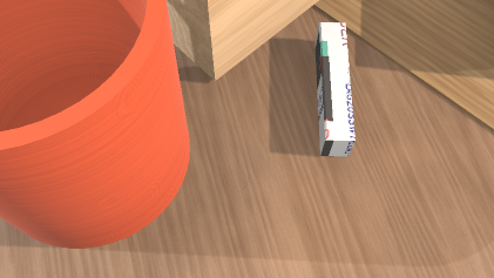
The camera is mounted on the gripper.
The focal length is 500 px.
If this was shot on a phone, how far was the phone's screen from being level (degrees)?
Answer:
27
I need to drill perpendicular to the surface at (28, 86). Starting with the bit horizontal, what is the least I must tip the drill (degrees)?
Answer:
1
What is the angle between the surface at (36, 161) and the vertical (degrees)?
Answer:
1
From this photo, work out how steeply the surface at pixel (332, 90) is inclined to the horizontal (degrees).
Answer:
0
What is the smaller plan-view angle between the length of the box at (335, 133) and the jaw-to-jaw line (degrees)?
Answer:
89
